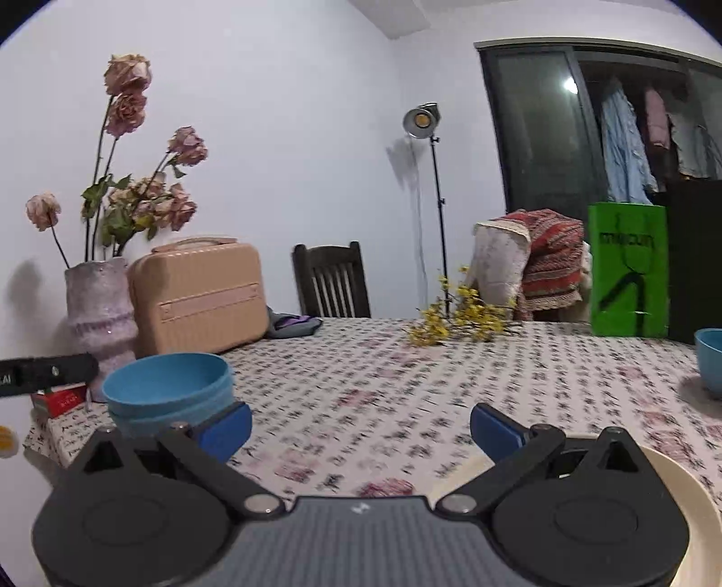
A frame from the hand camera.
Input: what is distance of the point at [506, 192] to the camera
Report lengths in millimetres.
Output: About 1879 millimetres
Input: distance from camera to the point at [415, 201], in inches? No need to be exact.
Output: About 84 inches
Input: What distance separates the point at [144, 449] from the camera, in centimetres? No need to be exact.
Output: About 7 centimetres
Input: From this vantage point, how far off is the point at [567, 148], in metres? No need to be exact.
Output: About 1.64 metres
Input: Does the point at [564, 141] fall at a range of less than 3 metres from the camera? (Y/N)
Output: Y
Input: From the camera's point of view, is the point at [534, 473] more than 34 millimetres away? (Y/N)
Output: Y
